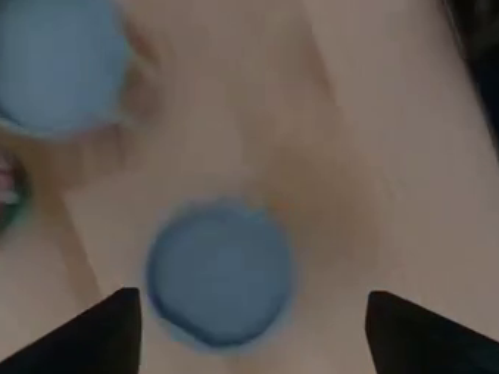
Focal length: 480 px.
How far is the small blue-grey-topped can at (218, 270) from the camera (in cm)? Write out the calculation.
Real span ≈ 6.3 cm
Edges: (206, 204), (234, 350)
Span in pixels = √((234 − 206)² + (350 − 204)²) = 149 px
Distance = focal length × real span / span in pixels = 480 × 6.3 / 149 = 20.3 cm
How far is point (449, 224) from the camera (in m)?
0.217
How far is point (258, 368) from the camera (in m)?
0.235
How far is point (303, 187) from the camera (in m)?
0.224
